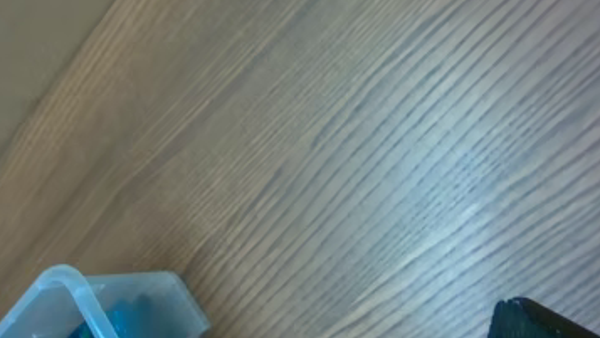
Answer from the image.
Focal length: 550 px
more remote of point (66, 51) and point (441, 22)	Point (66, 51).
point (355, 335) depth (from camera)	44 cm.
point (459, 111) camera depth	41 cm.
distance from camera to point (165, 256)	51 cm.
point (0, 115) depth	56 cm.
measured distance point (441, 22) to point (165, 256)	31 cm.
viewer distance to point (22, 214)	58 cm.
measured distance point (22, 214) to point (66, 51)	19 cm.
